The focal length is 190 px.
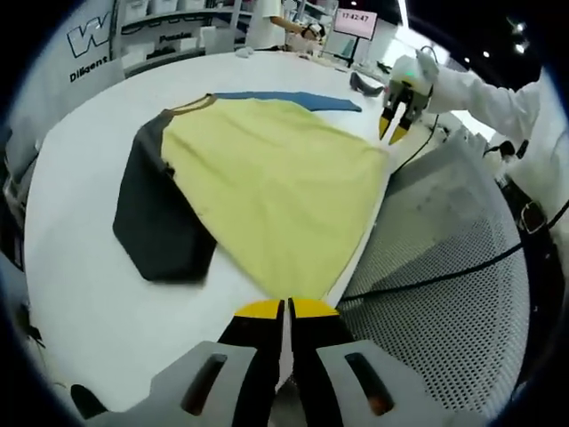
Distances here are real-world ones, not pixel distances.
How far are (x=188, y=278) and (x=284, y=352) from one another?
11.1cm

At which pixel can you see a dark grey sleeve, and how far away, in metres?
(156, 221), 0.166 metres

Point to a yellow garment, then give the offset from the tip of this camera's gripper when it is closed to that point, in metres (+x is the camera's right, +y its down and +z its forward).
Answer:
(276, 196), offset (-0.013, -0.071, 0.101)

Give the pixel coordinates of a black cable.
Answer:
(429,281)

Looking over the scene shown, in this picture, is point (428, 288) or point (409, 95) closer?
point (428, 288)

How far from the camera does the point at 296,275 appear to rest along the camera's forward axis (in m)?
0.175

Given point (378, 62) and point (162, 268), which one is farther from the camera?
point (378, 62)

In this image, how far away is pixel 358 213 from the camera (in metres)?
0.238

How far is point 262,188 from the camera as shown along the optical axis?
22.8cm

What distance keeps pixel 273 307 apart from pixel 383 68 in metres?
4.248

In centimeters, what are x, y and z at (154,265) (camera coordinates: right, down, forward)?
(-12.8, 5.0, 14.1)

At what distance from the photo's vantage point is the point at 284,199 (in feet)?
0.739

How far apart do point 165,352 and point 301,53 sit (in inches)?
85.89

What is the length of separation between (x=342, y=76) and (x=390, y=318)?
48.99 inches

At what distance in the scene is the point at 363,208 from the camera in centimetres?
24.6

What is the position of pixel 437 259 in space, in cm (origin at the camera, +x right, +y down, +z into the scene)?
(14.6, 4.5, 13.8)

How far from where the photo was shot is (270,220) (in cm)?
20.5

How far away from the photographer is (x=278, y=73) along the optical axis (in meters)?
0.608

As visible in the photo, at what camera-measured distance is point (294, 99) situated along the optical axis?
17.11 inches

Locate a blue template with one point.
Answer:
(284,96)

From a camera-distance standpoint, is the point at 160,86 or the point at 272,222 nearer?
the point at 272,222

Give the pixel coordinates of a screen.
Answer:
(356, 20)

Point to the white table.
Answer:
[79, 294]
